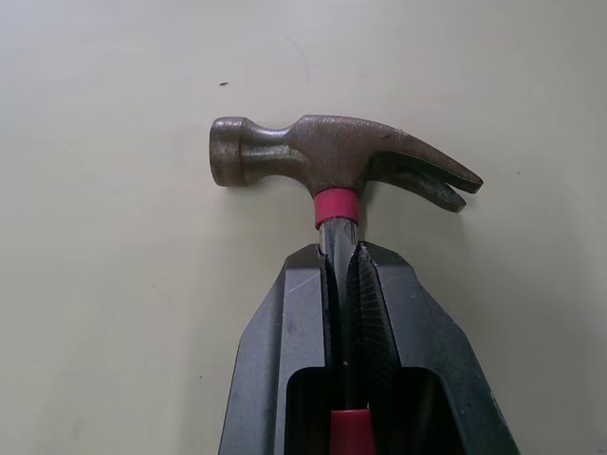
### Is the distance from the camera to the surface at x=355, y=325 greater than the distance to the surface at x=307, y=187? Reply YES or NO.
NO

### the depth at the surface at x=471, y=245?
The depth is 4.1 inches.

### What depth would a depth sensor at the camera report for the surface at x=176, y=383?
It's about 3.5 inches away.

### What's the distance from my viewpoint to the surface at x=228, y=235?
Close to 4.2 inches.

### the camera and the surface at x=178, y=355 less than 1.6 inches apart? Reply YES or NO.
NO

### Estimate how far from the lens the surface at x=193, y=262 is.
Maybe 4.0 inches.

